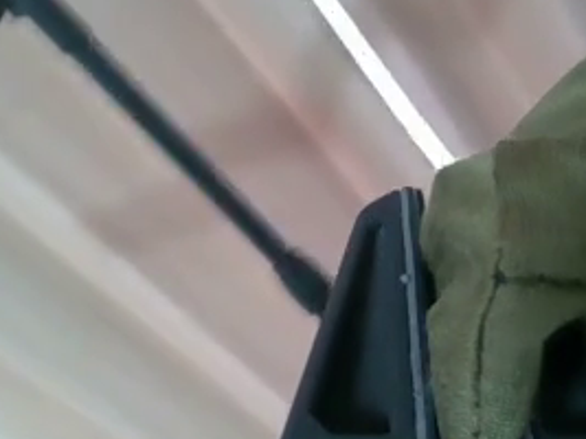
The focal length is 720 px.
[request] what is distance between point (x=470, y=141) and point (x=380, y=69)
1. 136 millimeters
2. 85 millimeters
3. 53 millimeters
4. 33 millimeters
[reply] 1
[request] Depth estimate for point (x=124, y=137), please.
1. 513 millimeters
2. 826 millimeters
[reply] 2
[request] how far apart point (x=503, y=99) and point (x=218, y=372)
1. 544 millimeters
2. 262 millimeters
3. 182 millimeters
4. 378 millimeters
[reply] 1
